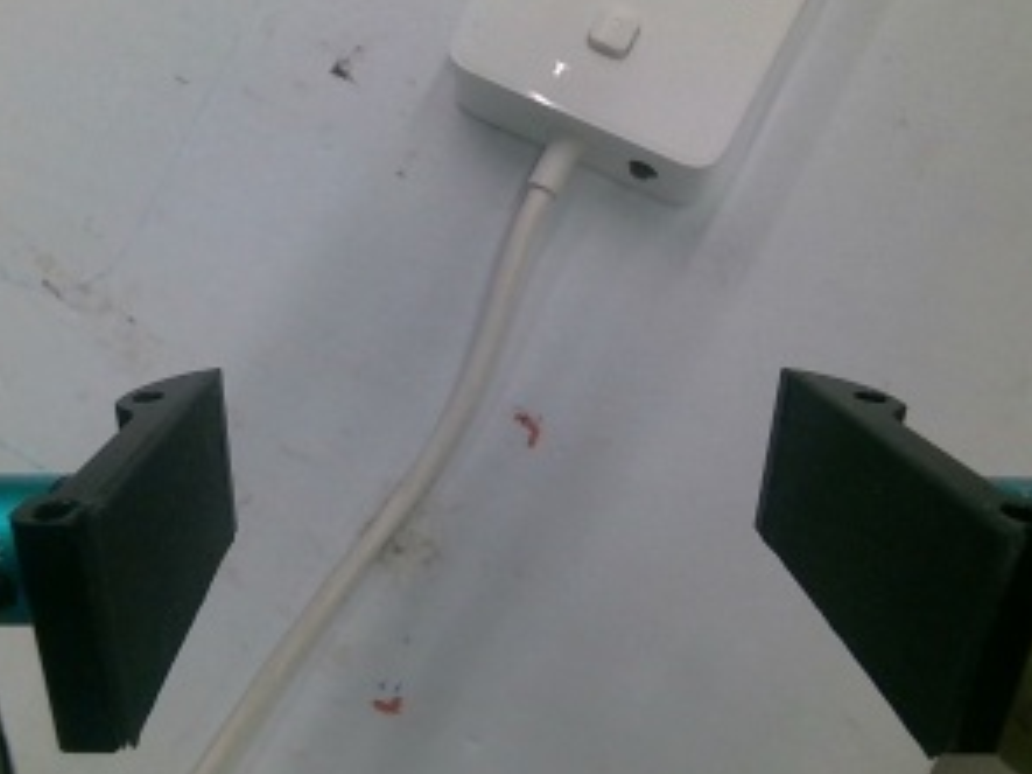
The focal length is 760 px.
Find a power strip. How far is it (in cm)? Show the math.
Position in the image: (627, 68)
Opposite edges: (460, 96), (757, 96)
Apparent span = 757 - 460 = 297 px
True span ≈ 8.6 cm
Depth = focal length × true span / apparent span = 760 × 8.6 / 297 = 22.0 cm
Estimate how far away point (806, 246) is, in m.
0.23
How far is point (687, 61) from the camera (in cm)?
21.1
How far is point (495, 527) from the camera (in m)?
0.24
